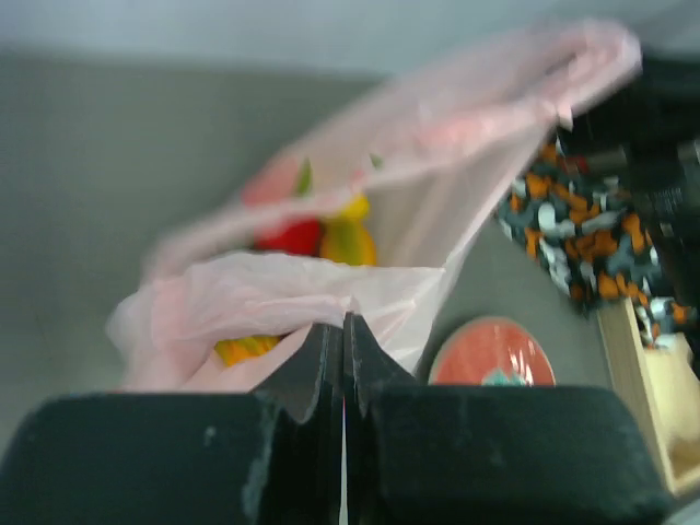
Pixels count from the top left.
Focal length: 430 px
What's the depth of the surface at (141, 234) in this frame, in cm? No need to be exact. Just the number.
45
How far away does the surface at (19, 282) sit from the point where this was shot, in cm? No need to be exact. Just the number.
40
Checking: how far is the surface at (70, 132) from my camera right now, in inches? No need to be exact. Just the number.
17
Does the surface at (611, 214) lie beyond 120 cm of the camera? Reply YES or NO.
NO
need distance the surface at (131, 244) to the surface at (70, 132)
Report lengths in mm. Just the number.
129
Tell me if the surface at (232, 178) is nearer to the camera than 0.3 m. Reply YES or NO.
NO
